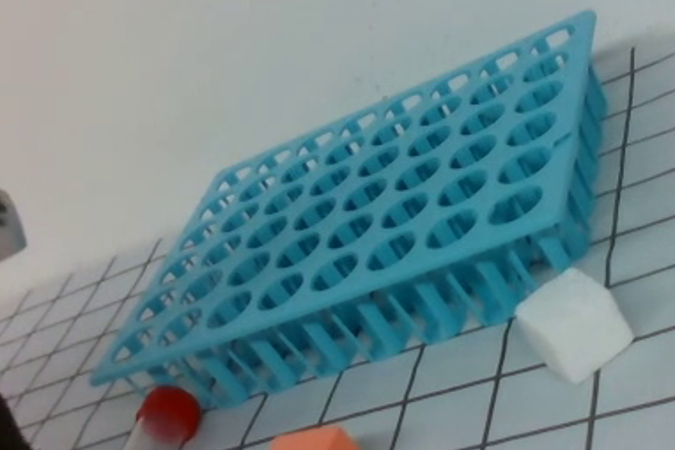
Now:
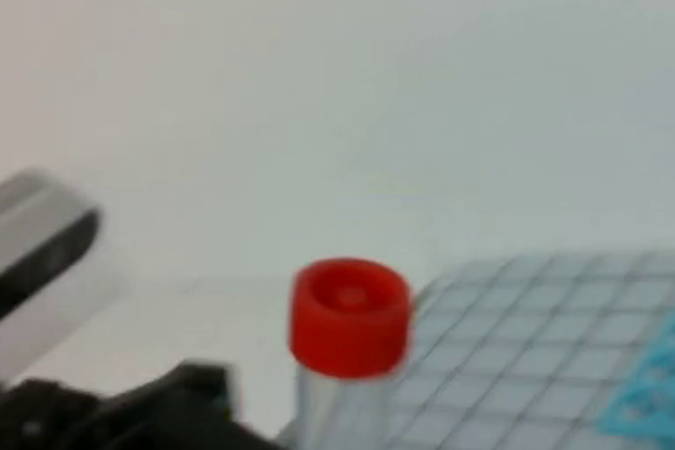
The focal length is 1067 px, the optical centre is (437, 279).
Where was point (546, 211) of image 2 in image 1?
[53, 227]
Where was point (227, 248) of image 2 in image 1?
out of view
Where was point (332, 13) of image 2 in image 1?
out of view
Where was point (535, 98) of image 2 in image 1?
[2, 106]
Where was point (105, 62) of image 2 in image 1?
out of view
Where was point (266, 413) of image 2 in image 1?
out of view
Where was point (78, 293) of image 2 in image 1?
out of view
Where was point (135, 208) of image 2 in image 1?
out of view
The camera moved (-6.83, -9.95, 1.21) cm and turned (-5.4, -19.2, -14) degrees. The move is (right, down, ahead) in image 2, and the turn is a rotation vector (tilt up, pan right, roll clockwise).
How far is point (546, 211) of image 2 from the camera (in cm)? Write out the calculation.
In image 1: (53, 227)
Lens distortion: small
Corrected for the turn = (53, 227) rotated by (5.4, 19.2, 14) degrees = (455, 86)
Disparity in y = 86 - 211 = -125 px
Pixels from centre = 86 - 279 = -193 px
Depth = (focal length * move down - pixels from centre * move ahead) / disparity = (1067 * (-9.95) - (-193) * 1.21) / (-125) = (-10616.65 - (-233.53)) / (-125) = -10383.12 / (-125) = 83.1 cm
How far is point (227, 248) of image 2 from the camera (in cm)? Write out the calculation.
In image 1: out of view, so can't triangulate
Depth by eye ≈ 117.6 cm
